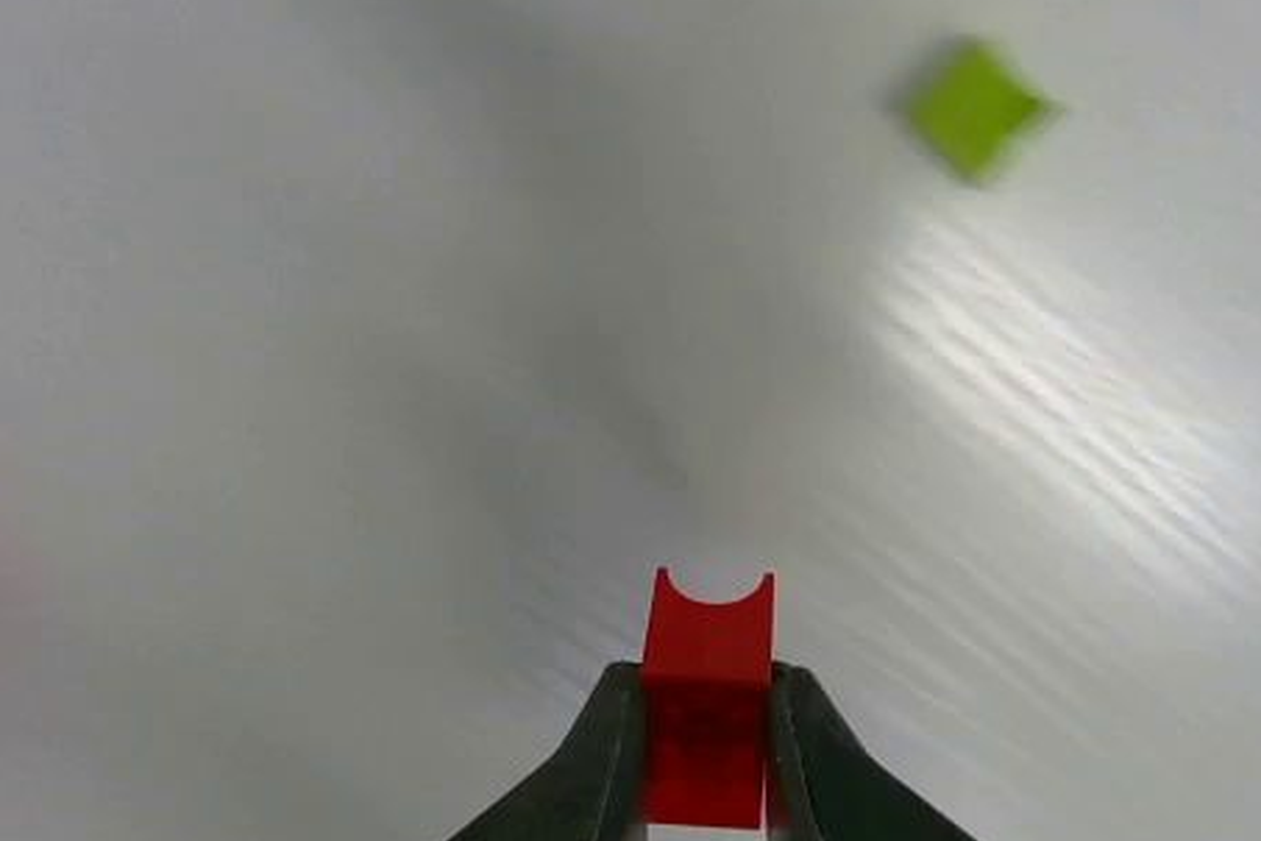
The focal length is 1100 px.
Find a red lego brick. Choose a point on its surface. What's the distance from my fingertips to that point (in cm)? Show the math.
Where the fingertips would meet: at (709, 685), depth ≈ 14.9 cm
Red lego brick: at (705, 658), depth ≈ 13.1 cm
Forward = object depth − fingertip depth = 13.1 − 14.9 = -1.8 cm
Right of the fingertips ≈ 0.0 cm
Down from the fingertips ≈ -0.6 cm
Total distance = √(forward² + right² + down²) = √((-1.8)² + 0.0² + (-0.6)²) = 1.9 cm
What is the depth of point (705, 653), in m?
0.13
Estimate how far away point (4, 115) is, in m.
0.17
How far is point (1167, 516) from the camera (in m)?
0.18
